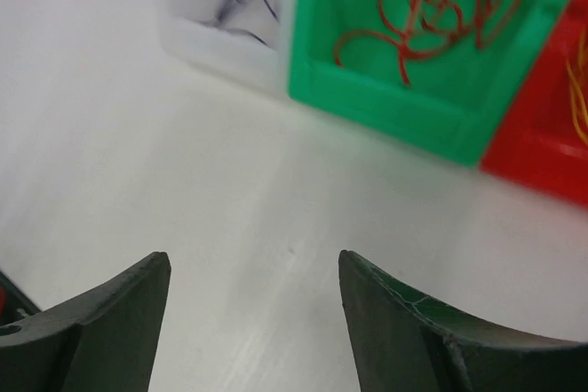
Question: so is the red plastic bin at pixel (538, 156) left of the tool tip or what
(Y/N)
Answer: N

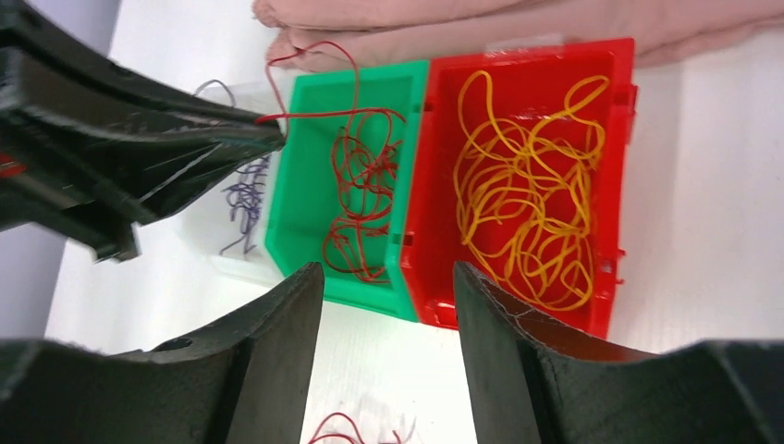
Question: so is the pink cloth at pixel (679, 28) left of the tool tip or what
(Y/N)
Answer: N

